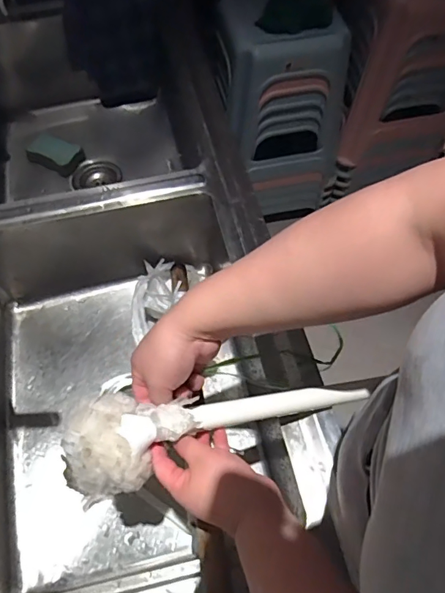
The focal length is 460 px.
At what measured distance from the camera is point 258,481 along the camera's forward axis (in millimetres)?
399

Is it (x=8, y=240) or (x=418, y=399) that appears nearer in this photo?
(x=418, y=399)

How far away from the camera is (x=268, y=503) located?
0.385m

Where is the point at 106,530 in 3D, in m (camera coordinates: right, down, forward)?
(-0.181, 0.364, 0.709)

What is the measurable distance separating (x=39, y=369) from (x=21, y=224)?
0.273 metres

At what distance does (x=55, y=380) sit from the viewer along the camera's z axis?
815 mm

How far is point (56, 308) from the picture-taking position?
0.874m

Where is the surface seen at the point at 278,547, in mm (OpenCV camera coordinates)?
(42, 193, 357)

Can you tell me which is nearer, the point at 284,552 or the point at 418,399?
the point at 418,399

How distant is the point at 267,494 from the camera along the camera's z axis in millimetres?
392

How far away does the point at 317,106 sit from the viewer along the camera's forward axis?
1272 mm

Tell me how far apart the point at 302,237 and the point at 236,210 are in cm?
36.9

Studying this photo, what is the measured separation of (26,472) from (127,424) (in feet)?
1.350

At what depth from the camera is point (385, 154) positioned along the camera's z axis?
4.961 ft

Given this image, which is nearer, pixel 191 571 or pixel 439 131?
pixel 191 571

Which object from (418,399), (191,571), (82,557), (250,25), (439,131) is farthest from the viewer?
(439,131)

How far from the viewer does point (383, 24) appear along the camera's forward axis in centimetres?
118.9

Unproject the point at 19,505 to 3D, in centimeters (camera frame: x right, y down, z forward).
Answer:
(-32.0, 32.9, 71.1)

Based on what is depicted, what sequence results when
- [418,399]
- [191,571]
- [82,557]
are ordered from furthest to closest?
[82,557] > [191,571] > [418,399]

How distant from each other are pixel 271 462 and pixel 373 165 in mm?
1137

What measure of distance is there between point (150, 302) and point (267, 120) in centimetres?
71.0

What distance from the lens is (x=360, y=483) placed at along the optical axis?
42.6 cm

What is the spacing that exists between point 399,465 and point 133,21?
3.211 ft
